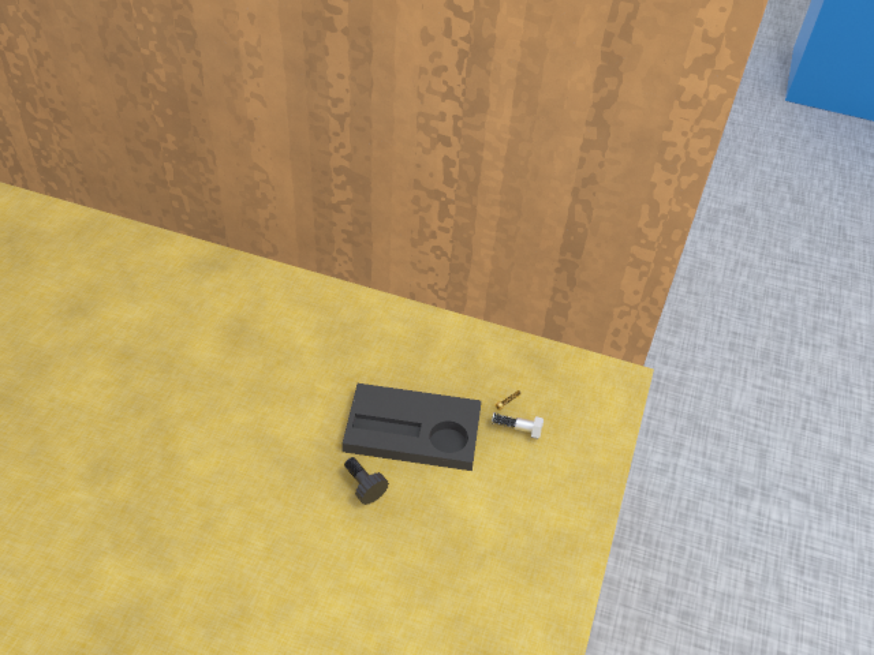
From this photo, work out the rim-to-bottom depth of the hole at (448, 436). ~1.2 cm
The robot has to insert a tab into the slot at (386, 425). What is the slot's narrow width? ~1.6 cm
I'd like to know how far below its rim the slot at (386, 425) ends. ~0.6 cm
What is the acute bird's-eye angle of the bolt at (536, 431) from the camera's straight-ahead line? ~80 deg
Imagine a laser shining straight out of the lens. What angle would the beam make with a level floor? ~48 deg
